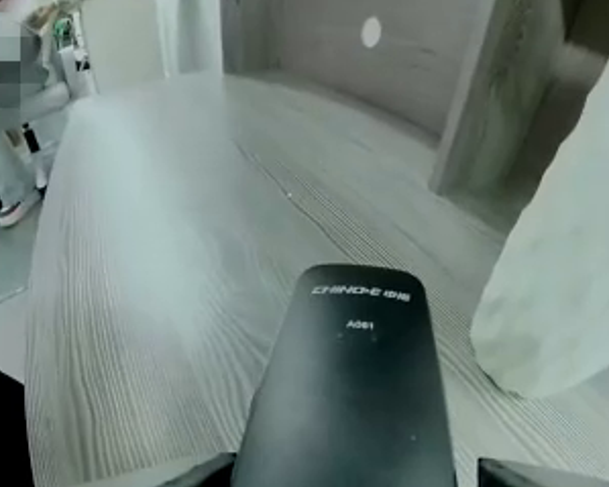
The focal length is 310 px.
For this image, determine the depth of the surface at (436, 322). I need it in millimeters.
151 mm.
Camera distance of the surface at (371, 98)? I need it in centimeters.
49.6 cm.
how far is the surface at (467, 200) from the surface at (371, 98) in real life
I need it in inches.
12.3 in.
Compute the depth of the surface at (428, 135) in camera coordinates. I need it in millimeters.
392 mm.
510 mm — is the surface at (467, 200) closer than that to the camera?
Yes.
